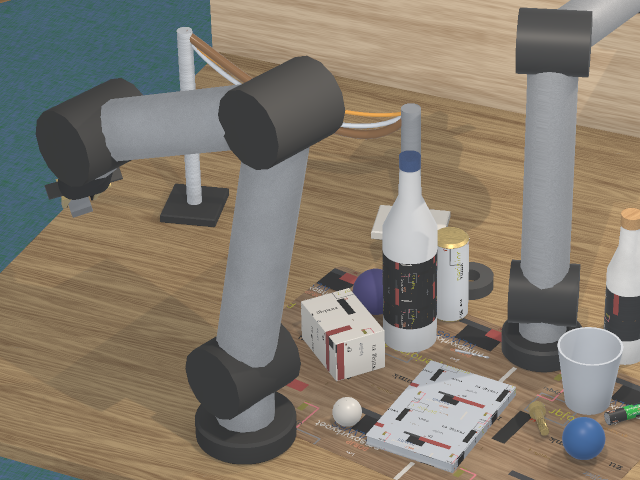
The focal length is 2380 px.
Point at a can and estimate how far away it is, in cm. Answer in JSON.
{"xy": [452, 274], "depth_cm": 335.8}
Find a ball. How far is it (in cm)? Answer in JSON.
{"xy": [583, 438], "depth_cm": 310.6}
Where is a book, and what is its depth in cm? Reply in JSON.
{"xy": [441, 416], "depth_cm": 320.2}
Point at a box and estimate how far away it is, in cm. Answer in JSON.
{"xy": [343, 334], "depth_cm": 327.9}
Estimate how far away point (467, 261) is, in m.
3.36
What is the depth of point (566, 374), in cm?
319.5
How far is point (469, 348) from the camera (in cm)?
335.5
